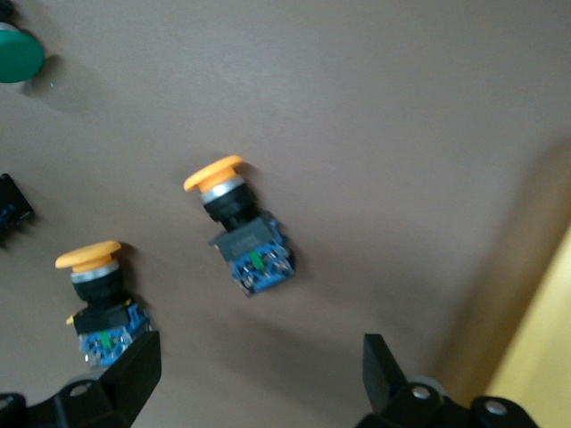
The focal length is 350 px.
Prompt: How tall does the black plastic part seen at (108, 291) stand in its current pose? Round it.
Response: I'd say 0.03 m.

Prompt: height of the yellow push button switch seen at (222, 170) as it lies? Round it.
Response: I'd say 0.03 m.

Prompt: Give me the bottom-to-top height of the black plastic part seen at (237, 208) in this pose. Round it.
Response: It stands 0.03 m high.

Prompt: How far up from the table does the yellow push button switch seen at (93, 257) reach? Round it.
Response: It stands 0.04 m high.

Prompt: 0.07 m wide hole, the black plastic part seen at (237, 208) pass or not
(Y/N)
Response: Y

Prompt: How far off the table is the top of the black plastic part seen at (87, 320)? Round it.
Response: It reaches 0.03 m.

